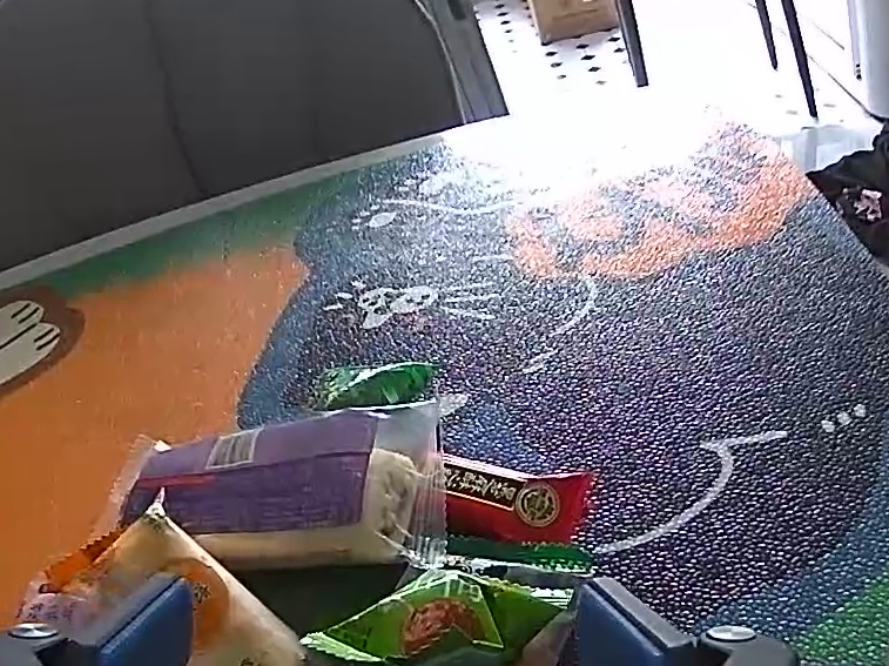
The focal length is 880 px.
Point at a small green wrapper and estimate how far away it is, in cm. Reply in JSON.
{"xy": [402, 381], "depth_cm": 31.6}
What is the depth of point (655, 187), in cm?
40.5
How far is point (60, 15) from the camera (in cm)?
69.0
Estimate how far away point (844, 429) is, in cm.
26.4
